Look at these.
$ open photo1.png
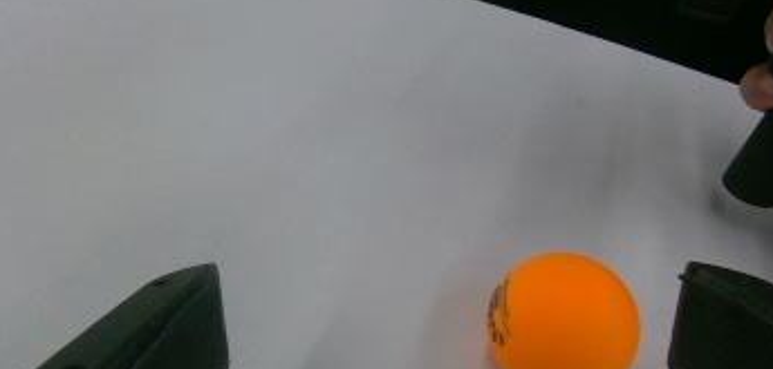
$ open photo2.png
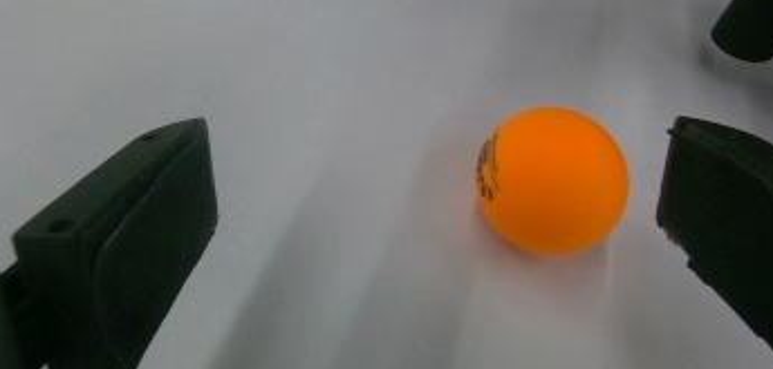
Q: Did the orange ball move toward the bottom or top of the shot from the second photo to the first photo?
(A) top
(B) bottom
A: (B)
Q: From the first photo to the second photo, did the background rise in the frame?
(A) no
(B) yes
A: (B)
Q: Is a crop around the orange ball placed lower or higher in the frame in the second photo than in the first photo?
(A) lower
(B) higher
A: (B)
